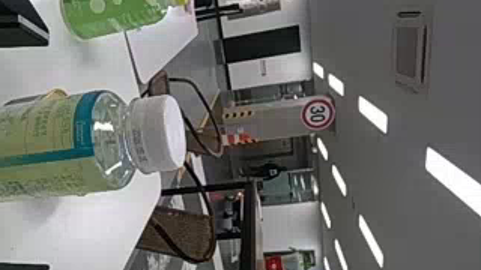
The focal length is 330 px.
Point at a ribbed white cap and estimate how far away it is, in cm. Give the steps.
Pixel: (155, 122)
Endpoints: (150, 98), (162, 169)
Apparent span = √((162 - 150)² + (169 - 98)²) = 72 px
Actual span ≈ 3.7 cm
Distance from the camera = focal length × actual span / apparent span = 330 × 3.7 / 72 = 17.0 cm
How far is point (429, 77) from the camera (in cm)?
318.0
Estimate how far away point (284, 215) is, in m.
9.95
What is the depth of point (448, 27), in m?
2.78
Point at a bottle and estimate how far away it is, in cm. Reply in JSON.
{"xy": [65, 146], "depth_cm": 16.2}
